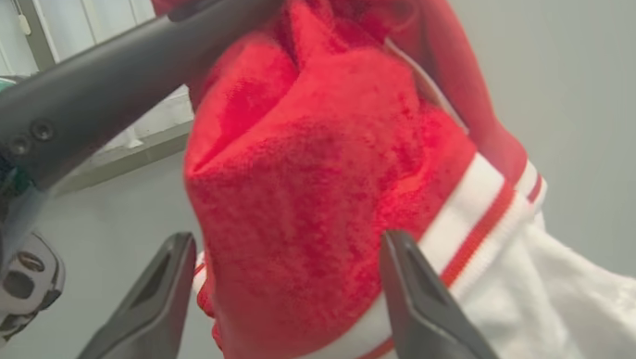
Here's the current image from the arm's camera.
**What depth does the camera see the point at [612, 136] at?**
Approx. 65.6 centimeters.

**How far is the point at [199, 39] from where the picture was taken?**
Approx. 12.1 centimeters.

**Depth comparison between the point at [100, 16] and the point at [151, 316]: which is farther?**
The point at [100, 16].

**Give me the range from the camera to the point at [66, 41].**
Approx. 217.6 centimeters.

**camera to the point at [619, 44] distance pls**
Approx. 61.4 centimeters.

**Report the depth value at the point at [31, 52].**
Approx. 212.1 centimeters.

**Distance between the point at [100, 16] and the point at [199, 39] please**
Approx. 251.3 centimeters.

